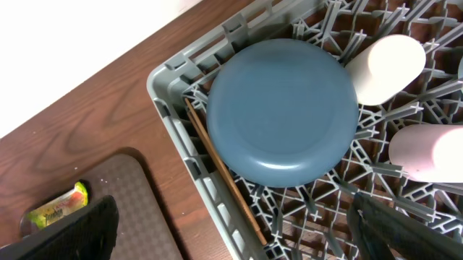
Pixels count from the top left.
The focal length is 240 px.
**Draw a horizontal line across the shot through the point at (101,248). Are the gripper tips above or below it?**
above

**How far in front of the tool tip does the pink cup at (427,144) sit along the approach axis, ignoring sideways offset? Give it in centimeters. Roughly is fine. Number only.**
15

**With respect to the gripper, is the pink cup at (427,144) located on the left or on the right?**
right

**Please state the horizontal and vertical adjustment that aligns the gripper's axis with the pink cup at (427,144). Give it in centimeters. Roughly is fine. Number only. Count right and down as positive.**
21, 5

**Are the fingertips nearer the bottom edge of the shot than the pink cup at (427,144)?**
yes

